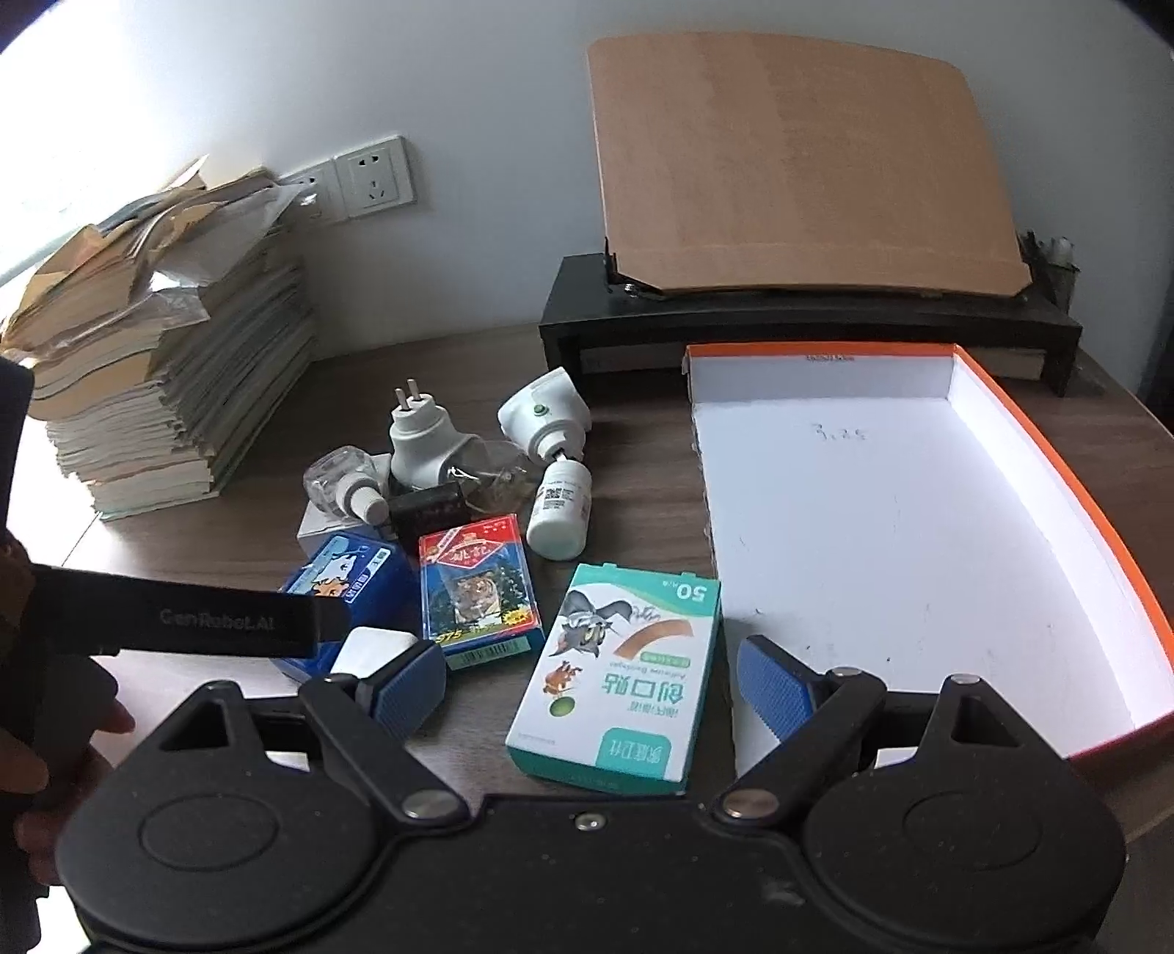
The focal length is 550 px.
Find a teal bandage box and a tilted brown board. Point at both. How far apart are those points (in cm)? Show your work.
Teal bandage box: at (624, 676), depth ~ 21.4 cm
Tilted brown board: at (793, 162), depth ~ 36.6 cm
Gap in the image plane ~ 39.0 cm
Depth gap = 36.6 - 21.4 = 15.2 cm
Straight-line distance = sqrt(gap in the image plane**2 + depth gap**2) = sqrt(39.0**2 + 15.2**2) = 41.9 cm
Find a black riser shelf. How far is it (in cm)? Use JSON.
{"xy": [800, 327], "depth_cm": 37.8}
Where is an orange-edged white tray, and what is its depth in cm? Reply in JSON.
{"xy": [918, 529], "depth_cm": 28.5}
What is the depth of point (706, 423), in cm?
38.9
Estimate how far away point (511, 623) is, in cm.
25.7
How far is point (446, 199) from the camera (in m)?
0.509
